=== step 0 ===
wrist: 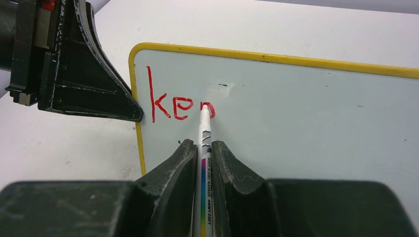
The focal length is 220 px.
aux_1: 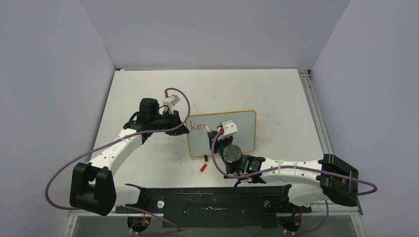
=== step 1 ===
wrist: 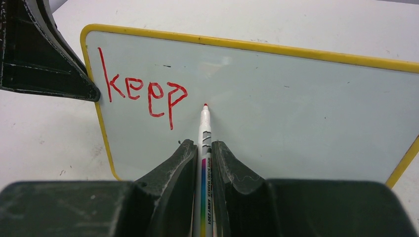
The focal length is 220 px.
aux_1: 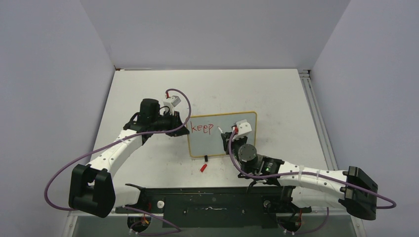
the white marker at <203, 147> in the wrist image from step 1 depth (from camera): 14.2cm
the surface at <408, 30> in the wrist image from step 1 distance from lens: 42.8cm
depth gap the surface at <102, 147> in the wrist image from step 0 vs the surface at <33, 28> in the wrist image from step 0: 22.3cm
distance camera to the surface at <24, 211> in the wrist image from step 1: 2.9cm
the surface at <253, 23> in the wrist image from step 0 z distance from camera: 53.2cm
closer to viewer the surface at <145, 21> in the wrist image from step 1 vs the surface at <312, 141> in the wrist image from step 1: the surface at <312, 141> in the wrist image from step 1
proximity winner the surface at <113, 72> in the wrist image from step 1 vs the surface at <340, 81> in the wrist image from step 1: the surface at <340, 81> in the wrist image from step 1
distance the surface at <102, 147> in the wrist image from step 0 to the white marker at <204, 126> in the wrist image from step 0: 28.7cm
